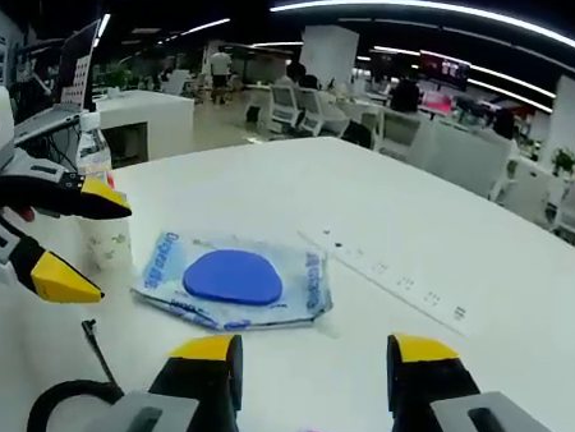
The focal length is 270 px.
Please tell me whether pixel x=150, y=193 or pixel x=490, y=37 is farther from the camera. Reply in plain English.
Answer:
Probably pixel x=490, y=37.
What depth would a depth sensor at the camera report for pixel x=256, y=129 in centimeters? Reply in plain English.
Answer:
Around 399 centimeters.
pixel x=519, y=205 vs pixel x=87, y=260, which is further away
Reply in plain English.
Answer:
Pixel x=519, y=205 is deeper.
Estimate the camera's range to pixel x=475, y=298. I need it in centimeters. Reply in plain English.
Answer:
Close to 30 centimeters.
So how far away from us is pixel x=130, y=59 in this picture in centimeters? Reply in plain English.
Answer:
Maybe 413 centimeters.
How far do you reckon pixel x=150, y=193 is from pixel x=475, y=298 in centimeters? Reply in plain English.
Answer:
I'd say 58 centimeters.
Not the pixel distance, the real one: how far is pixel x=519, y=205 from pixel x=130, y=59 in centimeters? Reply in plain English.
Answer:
My estimate is 666 centimeters.
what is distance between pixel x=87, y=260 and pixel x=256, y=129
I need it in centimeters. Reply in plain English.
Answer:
Approximately 395 centimeters.
